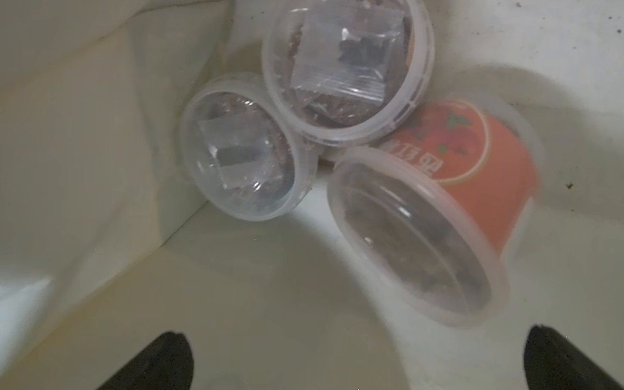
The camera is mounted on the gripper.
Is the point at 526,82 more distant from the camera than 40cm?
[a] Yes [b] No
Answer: [b]
